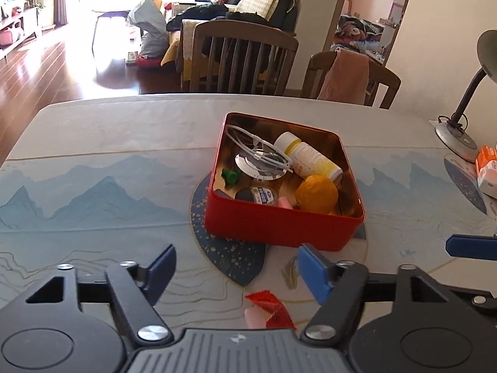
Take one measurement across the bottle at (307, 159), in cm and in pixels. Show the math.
Actual size ≈ 4.4 cm
Opposite edges: (298, 174), (315, 149)
Apparent size = √((315 - 298)² + (174 - 149)²) = 30 px
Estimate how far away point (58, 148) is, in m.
0.388
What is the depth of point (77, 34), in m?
3.085
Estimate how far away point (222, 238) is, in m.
0.328
